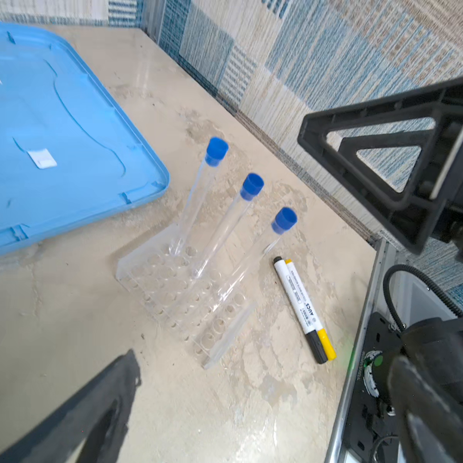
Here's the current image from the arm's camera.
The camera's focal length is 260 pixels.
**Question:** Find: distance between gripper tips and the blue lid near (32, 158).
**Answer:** 35 centimeters

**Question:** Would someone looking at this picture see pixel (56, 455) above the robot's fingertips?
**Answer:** no

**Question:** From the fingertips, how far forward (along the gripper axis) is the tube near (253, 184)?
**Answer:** 14 centimeters

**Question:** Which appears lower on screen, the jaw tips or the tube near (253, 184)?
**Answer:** the jaw tips

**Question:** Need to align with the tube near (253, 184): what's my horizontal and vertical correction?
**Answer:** 1 centimeter left, then 2 centimeters up

